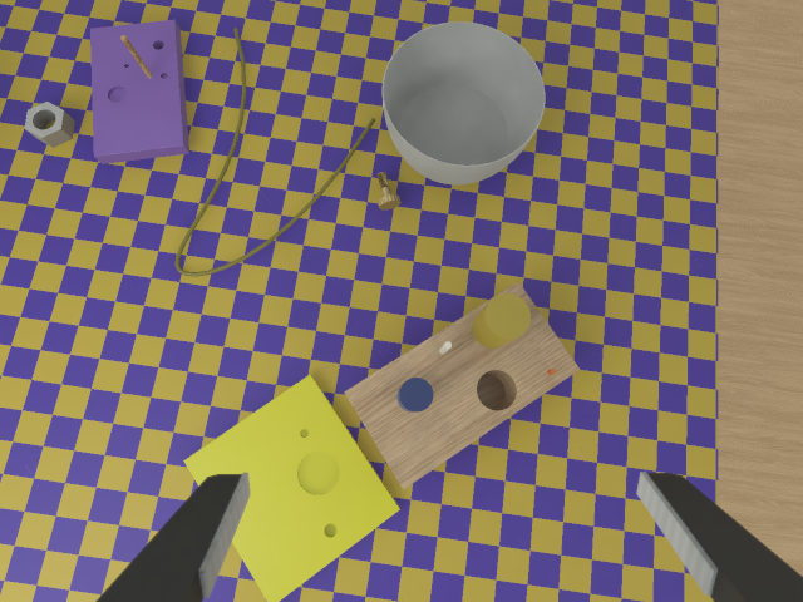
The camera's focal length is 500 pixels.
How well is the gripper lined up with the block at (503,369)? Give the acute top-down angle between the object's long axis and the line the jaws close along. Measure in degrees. about 33°
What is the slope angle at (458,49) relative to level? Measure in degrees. about 79°
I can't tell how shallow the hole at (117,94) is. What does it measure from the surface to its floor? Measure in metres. about 0.005m
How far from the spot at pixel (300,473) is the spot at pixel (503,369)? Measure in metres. about 0.219m
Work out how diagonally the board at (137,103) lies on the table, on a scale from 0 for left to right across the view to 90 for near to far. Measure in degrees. about 81°
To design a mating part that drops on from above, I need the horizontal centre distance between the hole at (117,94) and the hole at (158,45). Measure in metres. about 0.074m
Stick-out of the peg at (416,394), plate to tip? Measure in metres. about 0.063m
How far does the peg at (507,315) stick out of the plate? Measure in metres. about 0.062m
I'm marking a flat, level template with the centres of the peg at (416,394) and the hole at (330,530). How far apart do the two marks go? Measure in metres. about 0.143m
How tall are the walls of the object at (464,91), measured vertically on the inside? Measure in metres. about 0.075m
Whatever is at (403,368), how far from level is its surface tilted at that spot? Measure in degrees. about 0°
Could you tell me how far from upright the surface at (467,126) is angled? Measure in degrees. about 90°
